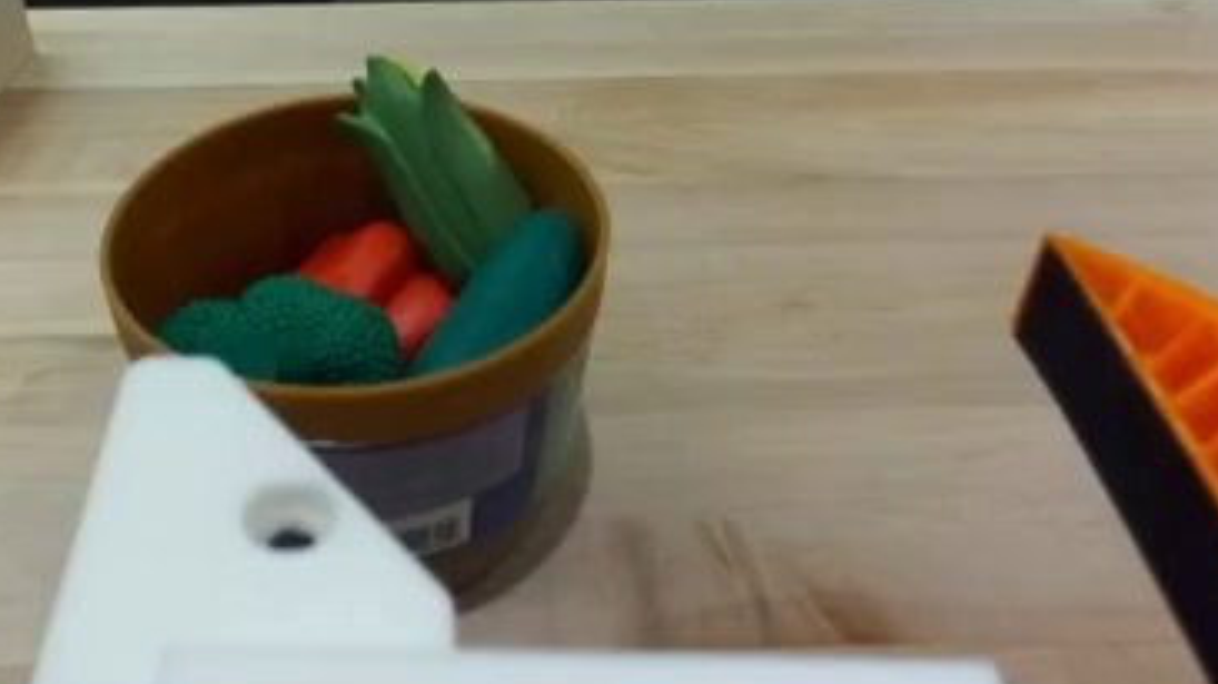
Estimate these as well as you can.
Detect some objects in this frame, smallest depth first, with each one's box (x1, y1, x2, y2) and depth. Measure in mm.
- brown bucket: [100, 97, 607, 591], 309 mm
- green toy broccoli: [160, 277, 404, 384], 321 mm
- green toy cucumber: [410, 210, 584, 377], 333 mm
- red toy tomato: [384, 274, 454, 357], 367 mm
- red toy tomato: [297, 220, 420, 307], 373 mm

